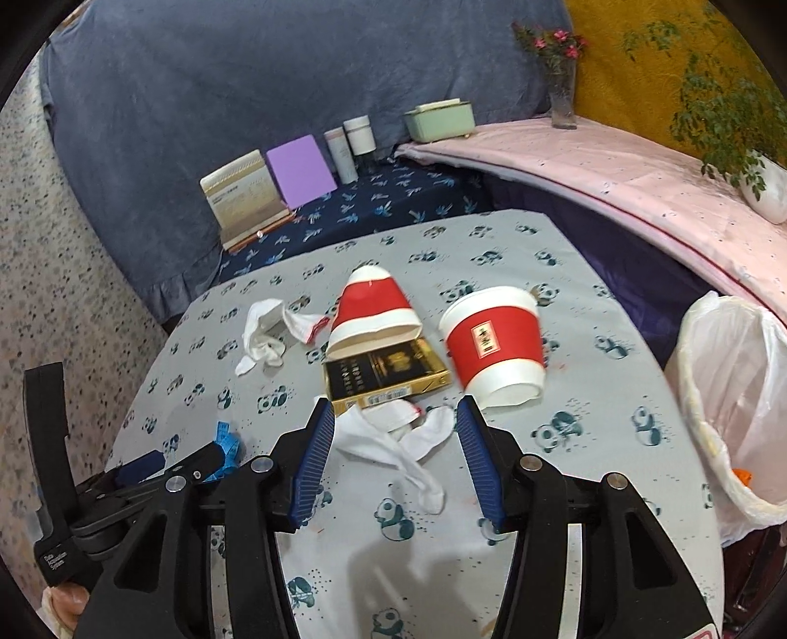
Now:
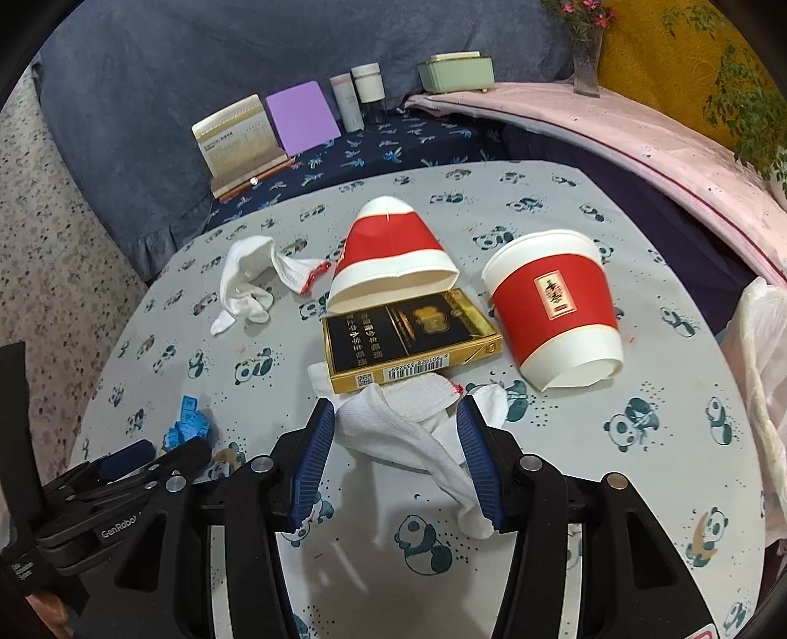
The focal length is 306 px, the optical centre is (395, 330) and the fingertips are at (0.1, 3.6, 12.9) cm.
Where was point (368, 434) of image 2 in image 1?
[354, 439]
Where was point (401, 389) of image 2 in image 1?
[377, 410]
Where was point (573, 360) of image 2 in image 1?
[492, 387]
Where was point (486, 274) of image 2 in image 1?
[442, 324]
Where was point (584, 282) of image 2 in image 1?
[509, 327]
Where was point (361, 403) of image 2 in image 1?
[349, 417]
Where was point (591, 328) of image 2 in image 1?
[512, 362]
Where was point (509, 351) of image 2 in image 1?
[458, 381]
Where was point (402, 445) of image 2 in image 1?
[379, 447]
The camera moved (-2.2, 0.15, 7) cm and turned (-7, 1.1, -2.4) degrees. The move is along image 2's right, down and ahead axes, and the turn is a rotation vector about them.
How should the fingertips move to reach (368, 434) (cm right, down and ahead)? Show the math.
In image 1: (354, 439)
Lens distortion: too large to triangulate
Depth by eye ~ 12.3 cm
Right of the camera ~ -1.1 cm
Down from the camera ~ 4.4 cm
Offset = (right, down, depth) - fingertips = (-1.1, 4.4, 12.3) - (0.1, 3.6, 12.9) = (-1.2, 0.8, -0.6) cm
Between the fingers? yes
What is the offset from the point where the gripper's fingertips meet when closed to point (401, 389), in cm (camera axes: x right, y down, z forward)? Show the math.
In image 1: (377, 410)
Lens distortion: small
Corrected for the turn = (377, 410) rotated by (7, -1.1, 2.4) degrees = (369, 370)
Shift in x = 369 - 401 = -32 px
Pixels from centre = 369 - 395 = -26 px
Depth = (focal length * move right - pixels from centre * move ahead) / shift = (306 * (-2.2) - (-26) * 7) / (-32) = (-673.2 - (-182)) / (-32) = -491.2 / (-32) = 15.3 cm
Right of the camera = (x - centre x) * depth / focal length = (401 - 395) * 15.3 / 306 = 0.3 cm
Down from the camera = (y - centre y) * depth / focal length = (389 - 330) * 15.3 / 306 = 3.0 cm
Offset = (right, down, depth) - fingertips = (0.3, 3.0, 15.3) - (0.1, 3.6, 12.9) = (0.2, -0.6, 2.4) cm
Between the fingers? no
